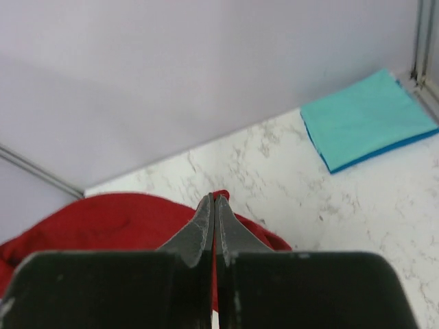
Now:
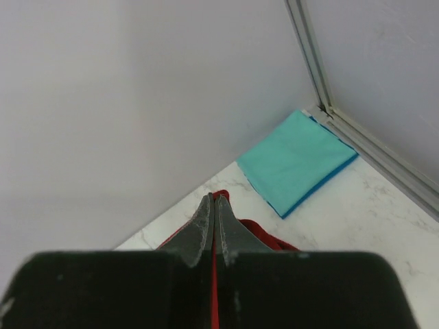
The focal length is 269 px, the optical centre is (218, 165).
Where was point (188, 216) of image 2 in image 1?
[237, 150]
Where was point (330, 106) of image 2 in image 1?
[423, 75]
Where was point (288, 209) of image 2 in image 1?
[340, 166]
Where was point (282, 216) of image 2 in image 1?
[331, 172]
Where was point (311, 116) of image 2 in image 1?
[397, 81]
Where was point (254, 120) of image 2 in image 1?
[333, 69]
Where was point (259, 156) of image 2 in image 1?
[326, 108]
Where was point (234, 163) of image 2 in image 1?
[297, 110]
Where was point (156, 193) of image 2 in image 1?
[213, 119]
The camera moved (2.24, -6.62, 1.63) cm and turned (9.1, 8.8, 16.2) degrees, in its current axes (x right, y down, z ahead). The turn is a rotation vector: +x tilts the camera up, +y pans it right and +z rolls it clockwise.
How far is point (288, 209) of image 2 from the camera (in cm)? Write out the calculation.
Same point in image 1: (340, 166)
Lens distortion: small
With the camera's turn undone = (340, 166) rotated by (-9.1, -8.8, -16.2) degrees = (295, 180)
Parallax in y = 180 − 209 = -29 px
Pixels from centre = 180 − 165 = 15 px
Depth = (focal length × move down − pixels from centre × move ahead) / parallax = (269 × (-6.62) − 15 × 1.63) / (-29) = (-1780.78 − 24.45) / (-29) = -1805.23 / (-29) = 62.2 cm
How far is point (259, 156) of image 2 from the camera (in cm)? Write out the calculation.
Same point in image 1: (326, 108)
Lens distortion: small
With the camera's turn undone = (326, 108) rotated by (-9.1, -8.8, -16.2) degrees = (266, 132)
Parallax in y = 132 − 156 = -24 px
Pixels from centre = 132 − 165 = -33 px
Depth = (focal length × move down − pixels from centre × move ahead) / parallax = (269 × (-6.62) − (-33) × 1.63) / (-24) = (-1780.78 − (-53.79)) / (-24) = -1726.99 / (-24) = 72.0 cm
